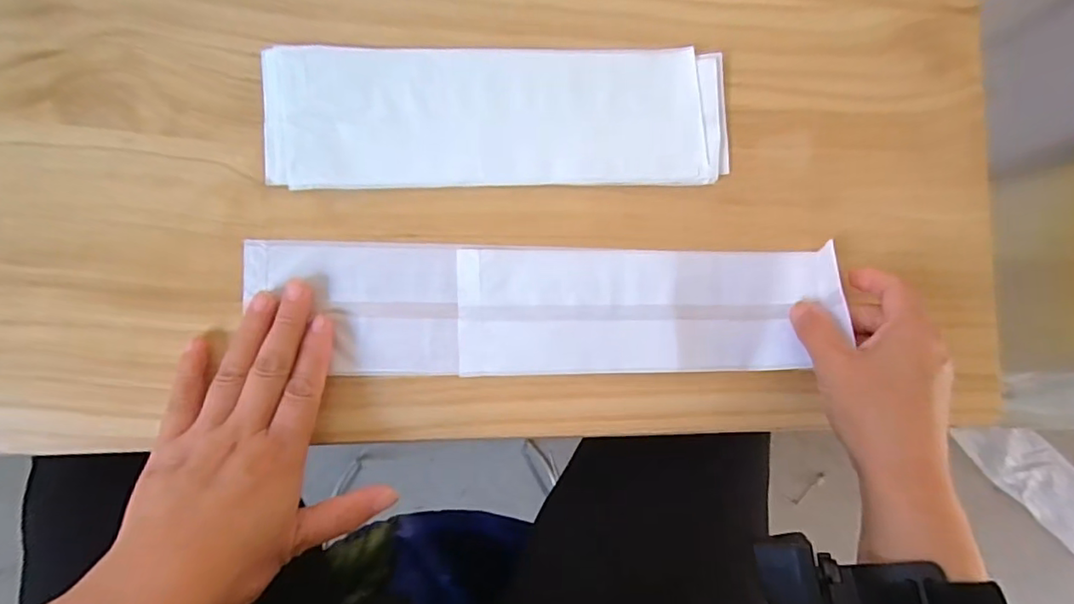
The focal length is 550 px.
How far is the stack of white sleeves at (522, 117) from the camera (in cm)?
33.5
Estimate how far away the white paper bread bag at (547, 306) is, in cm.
33.1
